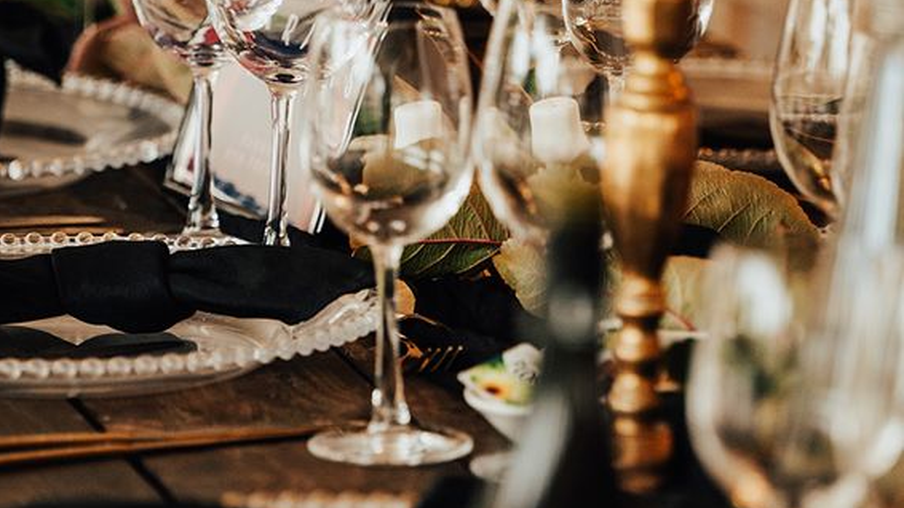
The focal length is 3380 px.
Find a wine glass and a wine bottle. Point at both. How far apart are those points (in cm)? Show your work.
Wine glass: pixel (390, 182), depth ≈ 160.2 cm
Wine bottle: pixel (558, 468), depth ≈ 129.7 cm
Offset across the image ≈ 11.1 cm
Depth offset = 160.2 − 129.7 = 30.5 cm
Straight-line distance = √(offset across the image² + depth offset²) = √(11.1² + 30.5²) = 32.5 cm
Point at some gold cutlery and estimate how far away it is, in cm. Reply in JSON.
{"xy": [64, 446], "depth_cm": 160.9}
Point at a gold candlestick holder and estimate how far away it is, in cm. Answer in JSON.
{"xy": [650, 184], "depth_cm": 157.9}
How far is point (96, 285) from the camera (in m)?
1.756
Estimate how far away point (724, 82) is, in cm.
234.4
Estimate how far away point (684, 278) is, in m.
1.687
